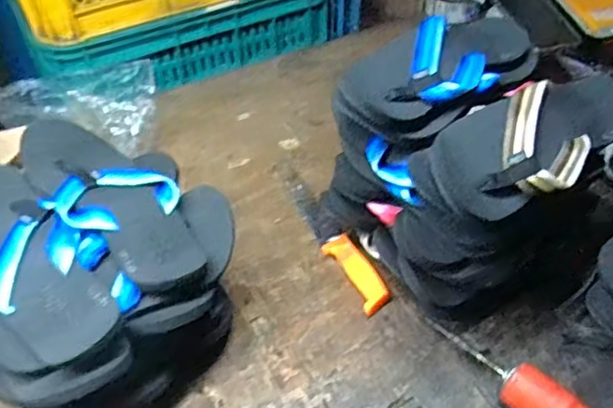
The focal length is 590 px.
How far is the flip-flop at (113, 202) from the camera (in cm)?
58.0
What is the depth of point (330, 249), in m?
0.728
